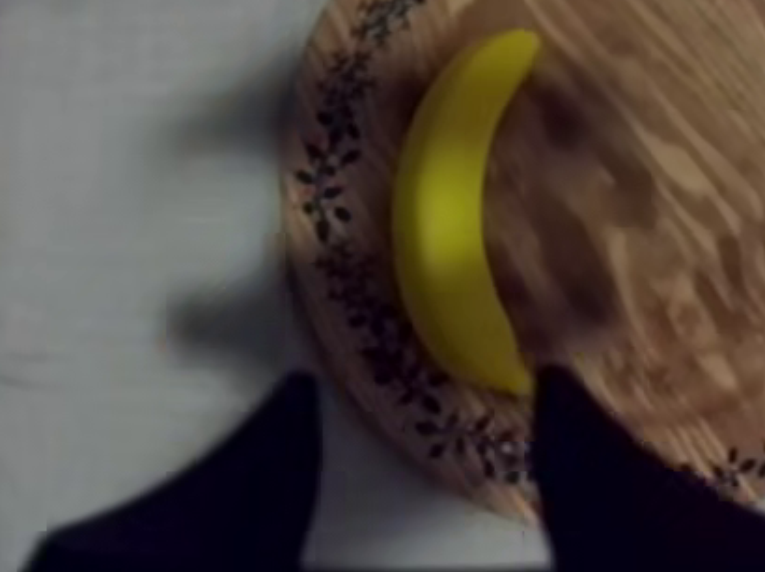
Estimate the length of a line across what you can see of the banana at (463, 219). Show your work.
True size ≈ 12.3 cm
Opposite edges: (461, 380), (466, 46)
Size in the image = sqrt((466 - 461)^2 + (380 - 46)^2) = 334 px
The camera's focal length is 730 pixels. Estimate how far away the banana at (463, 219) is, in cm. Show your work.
Distance from the camera = focal length * true size / size in the image = 730 * 12.3 / 334 = 26.9 cm
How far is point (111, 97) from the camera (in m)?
0.266
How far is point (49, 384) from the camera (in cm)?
25.6
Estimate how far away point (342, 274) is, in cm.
26.7
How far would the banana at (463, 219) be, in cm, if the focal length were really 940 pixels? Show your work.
Distance from the camera = focal length * true size / size in the image = 940 * 12.3 / 334 = 34.6 cm
